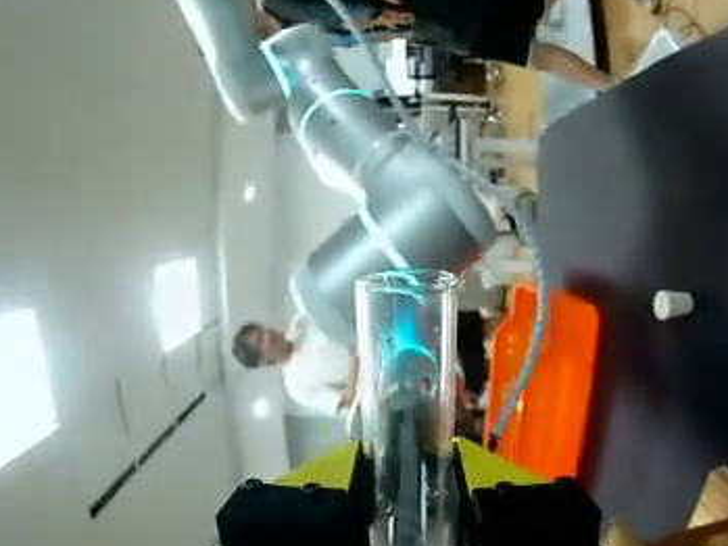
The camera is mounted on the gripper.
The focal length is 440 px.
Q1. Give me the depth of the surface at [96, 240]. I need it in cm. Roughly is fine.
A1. Looks like 219 cm.

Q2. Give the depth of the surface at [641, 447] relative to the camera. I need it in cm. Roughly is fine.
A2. 32 cm from the camera.

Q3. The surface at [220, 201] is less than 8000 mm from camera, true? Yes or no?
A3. yes

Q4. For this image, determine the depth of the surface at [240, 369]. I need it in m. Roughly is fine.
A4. 4.27 m.

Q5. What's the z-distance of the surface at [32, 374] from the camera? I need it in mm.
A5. Maybe 1522 mm.

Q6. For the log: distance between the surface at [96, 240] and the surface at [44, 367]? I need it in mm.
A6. It's about 793 mm.

